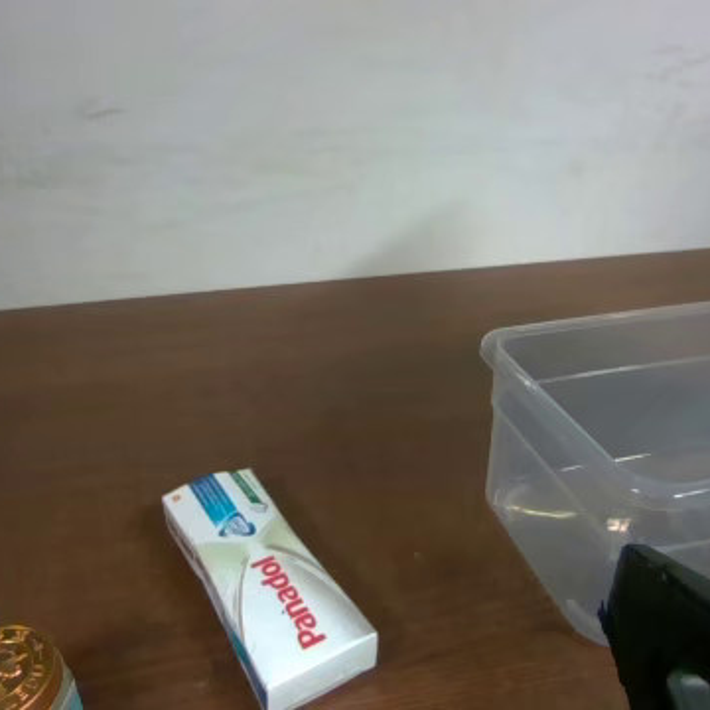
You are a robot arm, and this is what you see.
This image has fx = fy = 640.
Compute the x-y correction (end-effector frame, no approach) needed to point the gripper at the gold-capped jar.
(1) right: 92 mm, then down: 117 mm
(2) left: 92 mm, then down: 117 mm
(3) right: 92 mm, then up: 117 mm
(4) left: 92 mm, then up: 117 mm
(2) left: 92 mm, then down: 117 mm
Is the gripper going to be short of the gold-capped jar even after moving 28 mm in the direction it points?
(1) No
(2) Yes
(2) Yes
